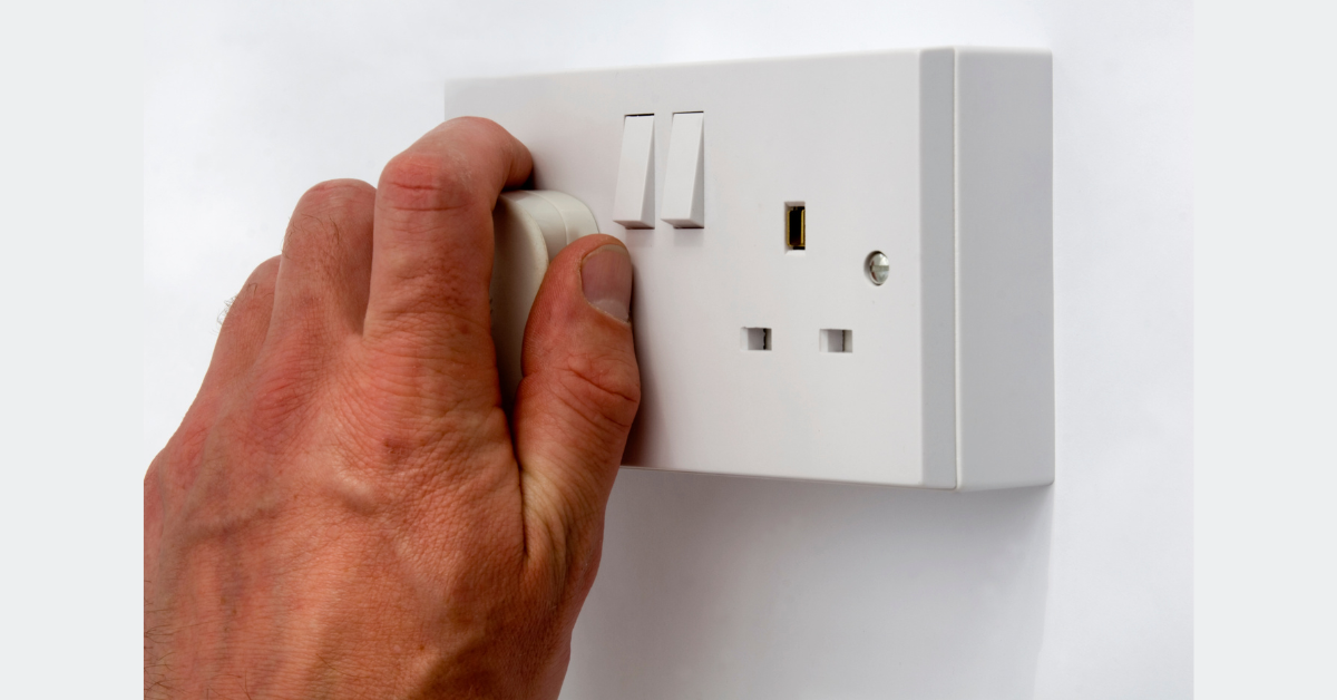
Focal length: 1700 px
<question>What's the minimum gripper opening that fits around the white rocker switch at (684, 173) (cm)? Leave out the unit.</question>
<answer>0.8</answer>
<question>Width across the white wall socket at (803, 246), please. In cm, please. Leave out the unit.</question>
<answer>13.1</answer>
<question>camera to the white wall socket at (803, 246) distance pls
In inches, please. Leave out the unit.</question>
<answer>13.5</answer>
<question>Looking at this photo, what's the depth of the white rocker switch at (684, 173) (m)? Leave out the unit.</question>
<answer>0.349</answer>
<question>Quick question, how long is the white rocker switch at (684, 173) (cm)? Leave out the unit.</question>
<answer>2.4</answer>
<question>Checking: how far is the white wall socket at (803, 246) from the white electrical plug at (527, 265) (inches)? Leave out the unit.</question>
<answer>2.3</answer>
